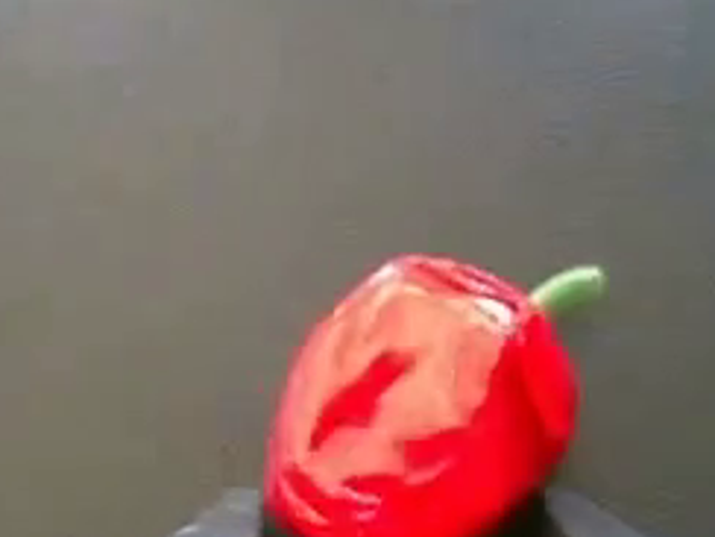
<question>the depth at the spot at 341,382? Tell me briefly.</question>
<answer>Roughly 0.095 m from the viewpoint.</answer>
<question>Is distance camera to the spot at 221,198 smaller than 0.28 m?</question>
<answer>Yes.</answer>
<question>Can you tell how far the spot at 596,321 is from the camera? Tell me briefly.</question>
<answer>Maybe 0.114 m.</answer>
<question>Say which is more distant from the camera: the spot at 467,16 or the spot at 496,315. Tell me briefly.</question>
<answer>The more distant is the spot at 467,16.</answer>
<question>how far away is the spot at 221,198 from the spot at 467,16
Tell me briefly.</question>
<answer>0.041 m or so.</answer>
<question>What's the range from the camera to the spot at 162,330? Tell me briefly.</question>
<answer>About 0.114 m from the camera.</answer>
